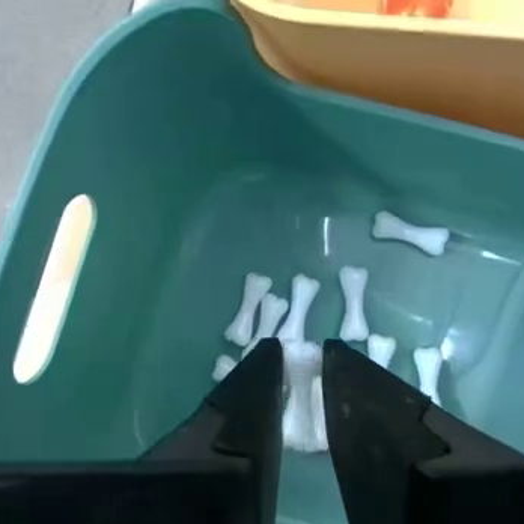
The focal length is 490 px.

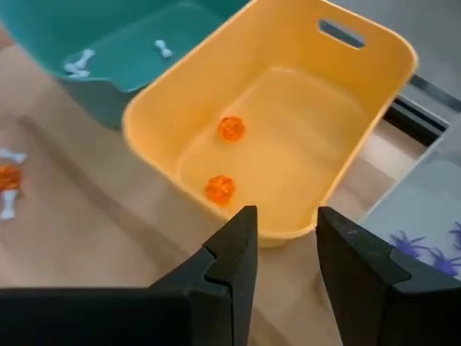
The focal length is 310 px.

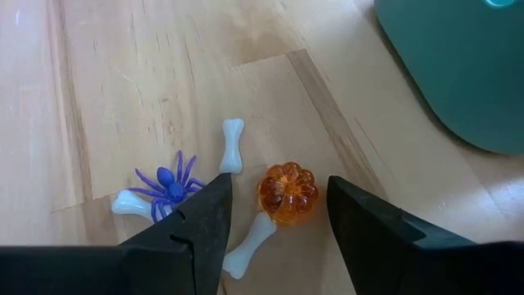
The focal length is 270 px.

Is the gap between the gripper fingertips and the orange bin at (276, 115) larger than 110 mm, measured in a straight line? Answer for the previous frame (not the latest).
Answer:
Yep
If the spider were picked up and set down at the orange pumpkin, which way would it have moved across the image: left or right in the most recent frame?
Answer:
Right
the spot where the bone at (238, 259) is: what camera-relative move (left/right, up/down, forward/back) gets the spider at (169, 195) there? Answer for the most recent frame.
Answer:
27 mm to the right, 23 mm down, 6 mm back
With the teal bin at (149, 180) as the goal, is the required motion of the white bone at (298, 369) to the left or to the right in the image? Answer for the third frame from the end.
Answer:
Left
